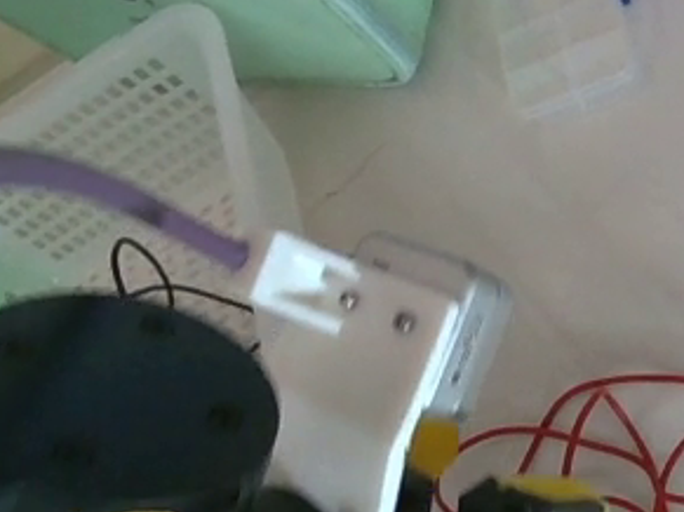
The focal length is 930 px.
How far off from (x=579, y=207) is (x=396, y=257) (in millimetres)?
219

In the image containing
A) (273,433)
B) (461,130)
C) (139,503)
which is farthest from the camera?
(461,130)

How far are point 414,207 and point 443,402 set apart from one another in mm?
263

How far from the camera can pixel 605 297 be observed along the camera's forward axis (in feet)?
1.359

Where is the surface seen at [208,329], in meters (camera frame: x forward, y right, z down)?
(0.184, -0.025, 0.014)

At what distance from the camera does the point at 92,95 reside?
0.525 metres

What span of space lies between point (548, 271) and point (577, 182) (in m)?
0.046

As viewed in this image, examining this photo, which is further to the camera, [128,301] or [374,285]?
[374,285]

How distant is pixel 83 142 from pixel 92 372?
1.337 ft

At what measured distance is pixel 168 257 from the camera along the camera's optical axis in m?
0.589

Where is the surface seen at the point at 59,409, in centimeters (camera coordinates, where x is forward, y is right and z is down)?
(15.6, -4.5, 2.5)

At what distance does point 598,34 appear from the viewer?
0.440 metres

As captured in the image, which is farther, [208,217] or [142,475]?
[208,217]

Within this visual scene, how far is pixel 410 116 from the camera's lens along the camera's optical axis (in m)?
0.513

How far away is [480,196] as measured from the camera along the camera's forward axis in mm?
471

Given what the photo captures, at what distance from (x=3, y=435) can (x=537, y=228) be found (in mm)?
334

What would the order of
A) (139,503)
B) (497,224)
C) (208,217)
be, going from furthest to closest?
(208,217), (497,224), (139,503)

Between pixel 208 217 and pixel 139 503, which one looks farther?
pixel 208 217

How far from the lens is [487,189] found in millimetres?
469

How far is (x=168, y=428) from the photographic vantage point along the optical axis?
16.0 cm

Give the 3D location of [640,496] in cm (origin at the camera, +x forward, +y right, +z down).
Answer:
(37.8, 12.5, 10.1)

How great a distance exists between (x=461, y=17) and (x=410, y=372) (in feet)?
1.105

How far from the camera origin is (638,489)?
380 mm
